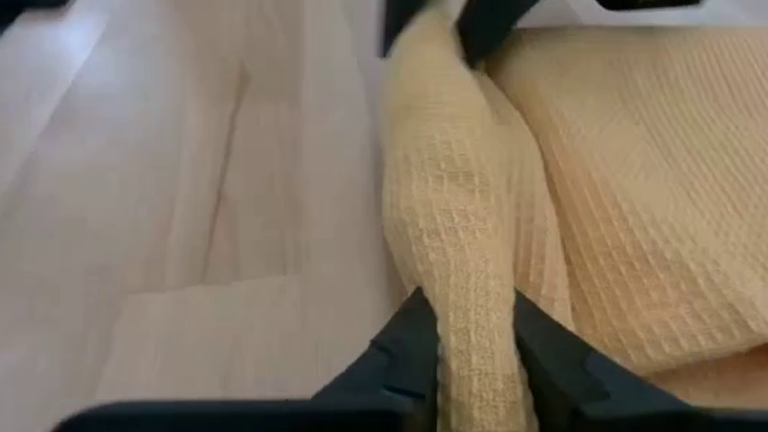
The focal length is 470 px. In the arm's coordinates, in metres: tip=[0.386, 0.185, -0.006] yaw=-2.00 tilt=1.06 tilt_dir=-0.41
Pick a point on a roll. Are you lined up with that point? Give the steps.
Roll: pixel (454, 223)
Spot straight below the gripper: (472, 304)
Error right in the picture ≈ -0.005 m
Error up in the picture ≈ 0.008 m
Picture right, in the arm's axes = (cos(yaw), sin(yaw)) = (cos(-2.00), sin(-2.00)) = (-0.416, -0.909)
Picture up, in the arm's axes = (-sin(yaw), cos(yaw)) = (0.909, -0.416)
Move = error right · picture right + error up · picture up = -0.005 · (-0.416, -0.909) + 0.008 · (0.909, -0.416) = (0.009, 0.001) m
New position = tip + move = (0.386, 0.185) + (0.009, 0.001) = (0.395, 0.186) m
Length of the move = √(0.009² + 0.001²) = 0.009 m
Lined up (within 0.02 m)? 0.009 < 0.02, so yes
